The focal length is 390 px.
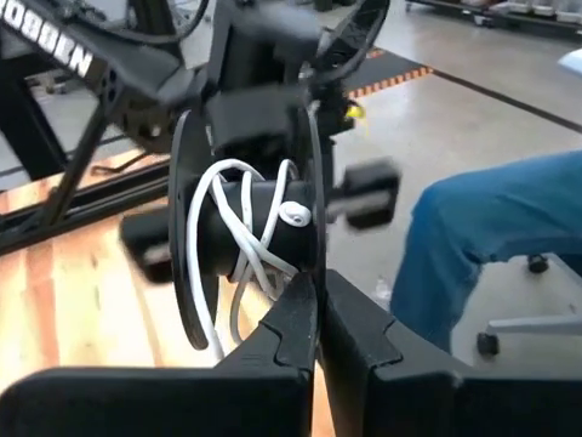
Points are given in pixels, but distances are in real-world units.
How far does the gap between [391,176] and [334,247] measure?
1.247m

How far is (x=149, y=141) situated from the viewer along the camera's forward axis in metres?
0.310

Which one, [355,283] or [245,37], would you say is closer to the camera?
[245,37]

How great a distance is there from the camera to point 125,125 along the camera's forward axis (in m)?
0.307

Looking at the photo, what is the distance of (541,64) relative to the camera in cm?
246.2

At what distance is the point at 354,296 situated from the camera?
3.33 inches

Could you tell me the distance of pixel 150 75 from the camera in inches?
11.59

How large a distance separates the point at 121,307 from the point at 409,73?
2.605 metres

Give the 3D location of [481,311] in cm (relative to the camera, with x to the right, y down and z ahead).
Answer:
(59.4, 29.0, 122.8)

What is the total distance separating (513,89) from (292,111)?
2493mm

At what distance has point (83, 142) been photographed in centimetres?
50.4

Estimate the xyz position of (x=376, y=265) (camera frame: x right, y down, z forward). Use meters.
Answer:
(0.305, 0.168, 1.411)

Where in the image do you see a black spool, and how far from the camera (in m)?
(218, 245), 0.126 m

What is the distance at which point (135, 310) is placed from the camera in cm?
43.7

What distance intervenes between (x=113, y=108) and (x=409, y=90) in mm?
2393

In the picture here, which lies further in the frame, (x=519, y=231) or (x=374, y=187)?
(x=519, y=231)

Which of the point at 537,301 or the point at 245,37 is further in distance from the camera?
the point at 537,301

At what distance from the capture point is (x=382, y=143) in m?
1.986
